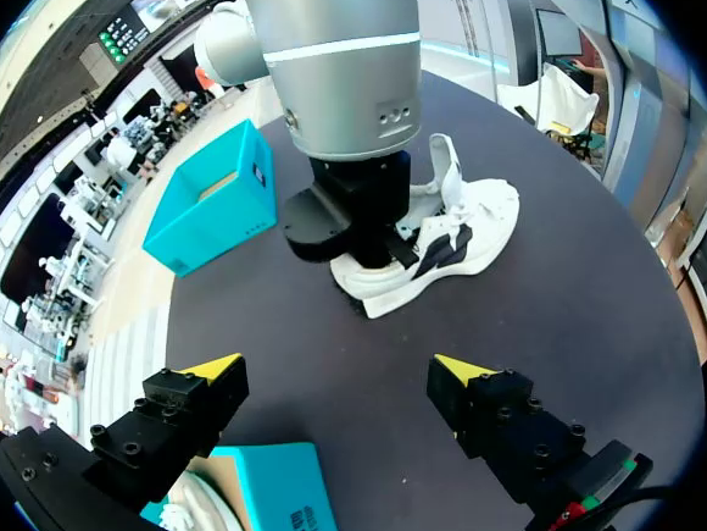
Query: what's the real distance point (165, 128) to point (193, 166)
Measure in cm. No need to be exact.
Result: 732 cm
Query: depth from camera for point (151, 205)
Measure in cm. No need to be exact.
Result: 335 cm
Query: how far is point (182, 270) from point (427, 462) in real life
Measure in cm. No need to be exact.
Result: 62 cm
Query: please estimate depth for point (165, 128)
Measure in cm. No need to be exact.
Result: 503 cm
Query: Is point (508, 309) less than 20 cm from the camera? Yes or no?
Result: No
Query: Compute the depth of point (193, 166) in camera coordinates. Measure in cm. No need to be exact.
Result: 67 cm
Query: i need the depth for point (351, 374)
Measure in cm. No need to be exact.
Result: 31 cm
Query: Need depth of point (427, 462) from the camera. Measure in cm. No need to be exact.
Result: 22 cm
